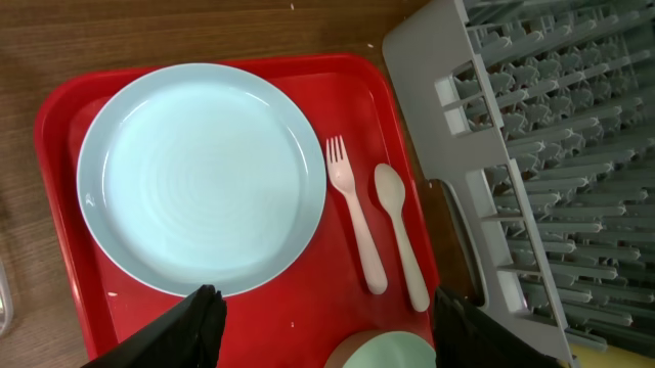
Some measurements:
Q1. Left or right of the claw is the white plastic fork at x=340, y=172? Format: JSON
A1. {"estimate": "right"}

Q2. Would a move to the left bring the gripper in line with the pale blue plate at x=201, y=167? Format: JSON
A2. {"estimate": true}

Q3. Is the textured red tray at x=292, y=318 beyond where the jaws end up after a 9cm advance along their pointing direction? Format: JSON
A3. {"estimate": true}

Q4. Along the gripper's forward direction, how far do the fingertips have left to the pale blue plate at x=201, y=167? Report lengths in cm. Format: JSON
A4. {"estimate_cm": 18.1}

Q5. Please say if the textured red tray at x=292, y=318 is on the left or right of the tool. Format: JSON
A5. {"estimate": "left"}

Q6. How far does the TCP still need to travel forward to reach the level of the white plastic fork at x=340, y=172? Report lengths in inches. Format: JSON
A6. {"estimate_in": 8.7}

